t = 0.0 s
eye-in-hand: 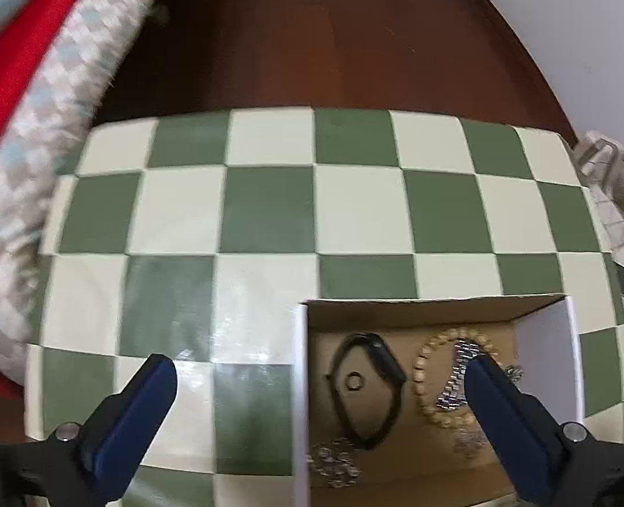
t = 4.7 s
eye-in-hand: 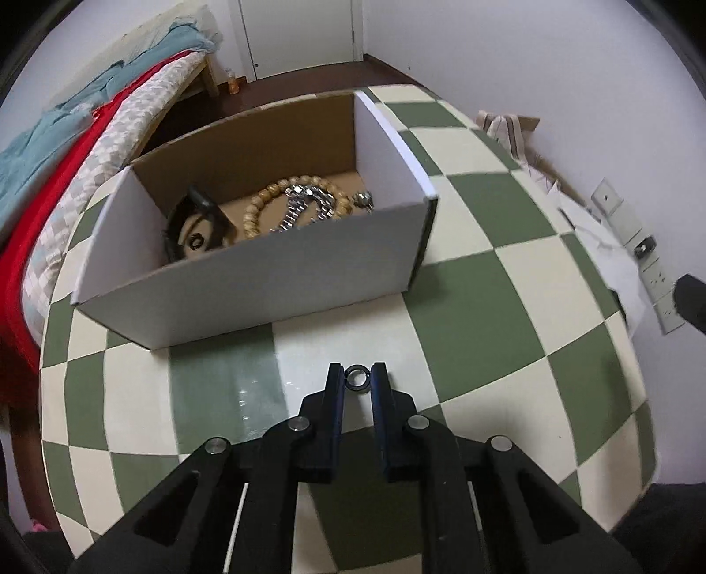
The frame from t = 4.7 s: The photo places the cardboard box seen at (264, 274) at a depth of 4.3 inches.
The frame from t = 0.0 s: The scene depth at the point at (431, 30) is 43.4 inches.
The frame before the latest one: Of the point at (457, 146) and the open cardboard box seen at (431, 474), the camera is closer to the open cardboard box seen at (431, 474).
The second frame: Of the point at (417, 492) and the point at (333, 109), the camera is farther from the point at (333, 109).
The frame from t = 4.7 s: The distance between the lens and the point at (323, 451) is 2.8 inches.
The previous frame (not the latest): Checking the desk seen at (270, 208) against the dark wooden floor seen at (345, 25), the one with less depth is the desk.
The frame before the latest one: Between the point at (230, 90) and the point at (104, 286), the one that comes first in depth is the point at (104, 286).
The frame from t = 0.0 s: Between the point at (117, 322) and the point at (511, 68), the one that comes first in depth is the point at (117, 322).
